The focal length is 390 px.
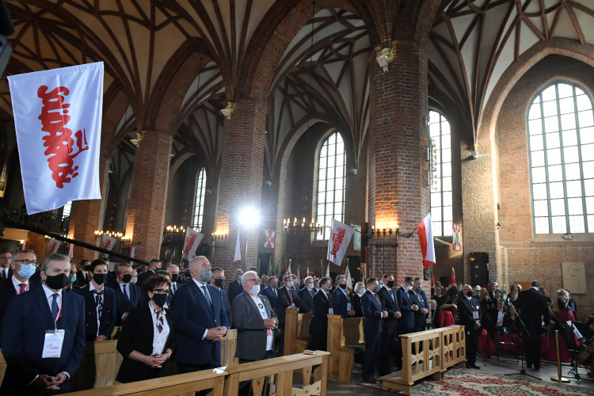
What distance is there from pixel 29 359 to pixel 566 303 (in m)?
9.14

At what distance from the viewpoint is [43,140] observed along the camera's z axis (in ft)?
8.64

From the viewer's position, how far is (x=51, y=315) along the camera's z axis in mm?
2645

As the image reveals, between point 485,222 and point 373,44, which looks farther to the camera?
point 485,222

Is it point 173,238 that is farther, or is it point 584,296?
point 173,238

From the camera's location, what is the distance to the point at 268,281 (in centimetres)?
831

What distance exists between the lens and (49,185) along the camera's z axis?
102 inches

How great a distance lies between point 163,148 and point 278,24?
6.29m

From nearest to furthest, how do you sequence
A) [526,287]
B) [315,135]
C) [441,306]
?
[441,306] → [526,287] → [315,135]

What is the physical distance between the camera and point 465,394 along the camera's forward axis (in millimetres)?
5242

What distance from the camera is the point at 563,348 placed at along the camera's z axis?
7.89 metres

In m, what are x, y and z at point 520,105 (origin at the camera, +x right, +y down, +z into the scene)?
(8.60, -3.54, 14.95)

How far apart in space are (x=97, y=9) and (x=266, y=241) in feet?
35.0

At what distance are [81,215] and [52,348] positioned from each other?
1792cm

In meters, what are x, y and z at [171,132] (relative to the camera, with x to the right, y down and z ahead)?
(-4.80, -2.50, 14.88)

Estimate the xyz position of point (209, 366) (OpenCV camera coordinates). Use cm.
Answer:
(-75, 145, 335)

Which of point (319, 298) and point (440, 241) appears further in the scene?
point (440, 241)

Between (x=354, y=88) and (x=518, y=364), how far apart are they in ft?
39.2

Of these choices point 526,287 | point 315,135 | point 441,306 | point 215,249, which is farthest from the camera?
point 315,135

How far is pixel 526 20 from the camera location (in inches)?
519

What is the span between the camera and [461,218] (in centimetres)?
1497

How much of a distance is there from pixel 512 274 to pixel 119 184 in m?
23.6

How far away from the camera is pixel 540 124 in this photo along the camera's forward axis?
14.6 m
